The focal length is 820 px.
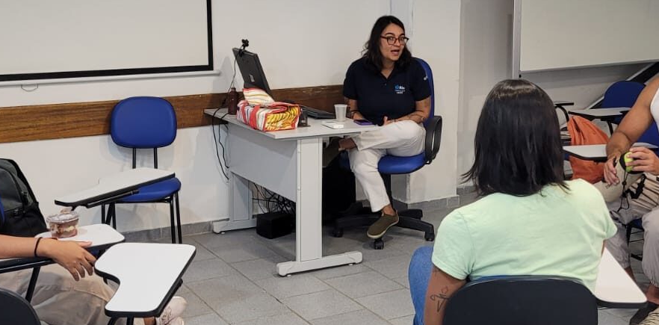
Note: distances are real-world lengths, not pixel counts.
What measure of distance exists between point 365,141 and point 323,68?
2.33ft

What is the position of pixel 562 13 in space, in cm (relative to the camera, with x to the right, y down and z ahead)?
(156, -99, 541)

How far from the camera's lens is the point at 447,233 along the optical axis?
174 centimetres

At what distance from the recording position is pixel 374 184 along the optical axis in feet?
14.7

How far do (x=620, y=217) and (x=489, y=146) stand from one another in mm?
1934

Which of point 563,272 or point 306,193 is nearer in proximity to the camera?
point 563,272

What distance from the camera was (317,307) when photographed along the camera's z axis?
12.0ft

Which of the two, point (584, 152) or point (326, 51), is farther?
point (326, 51)

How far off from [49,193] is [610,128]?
3575 millimetres

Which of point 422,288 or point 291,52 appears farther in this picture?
point 291,52

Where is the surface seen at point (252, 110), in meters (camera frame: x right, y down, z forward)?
(-0.38, -0.26, 4.07)

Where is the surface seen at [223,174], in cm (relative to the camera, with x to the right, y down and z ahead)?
(-61, 7, 476)

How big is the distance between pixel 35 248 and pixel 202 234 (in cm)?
252

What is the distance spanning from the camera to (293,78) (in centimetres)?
484

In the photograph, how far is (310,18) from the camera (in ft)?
15.8

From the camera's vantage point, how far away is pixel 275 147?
4.12 m

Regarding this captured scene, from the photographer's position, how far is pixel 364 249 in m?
4.47

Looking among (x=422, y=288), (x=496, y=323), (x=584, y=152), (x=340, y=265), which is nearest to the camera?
(x=496, y=323)

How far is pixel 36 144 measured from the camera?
14.0 ft

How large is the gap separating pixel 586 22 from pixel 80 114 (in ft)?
11.1

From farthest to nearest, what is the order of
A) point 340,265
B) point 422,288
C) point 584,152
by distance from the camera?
point 340,265 > point 584,152 > point 422,288

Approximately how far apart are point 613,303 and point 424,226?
8.88 feet

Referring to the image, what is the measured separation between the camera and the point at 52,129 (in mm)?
4263
